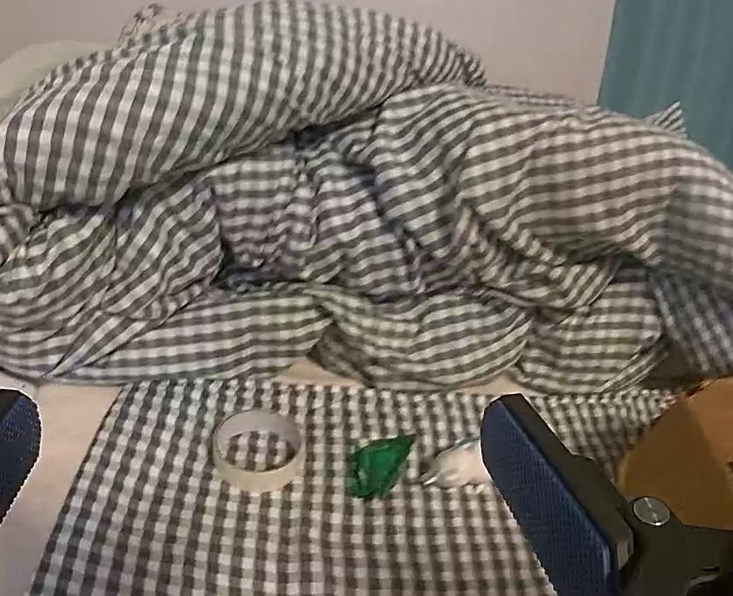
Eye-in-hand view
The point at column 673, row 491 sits 16 in from the camera.
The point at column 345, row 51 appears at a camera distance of 19 in.
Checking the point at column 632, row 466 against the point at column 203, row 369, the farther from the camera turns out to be the point at column 203, row 369.
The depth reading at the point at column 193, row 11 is 44 in.
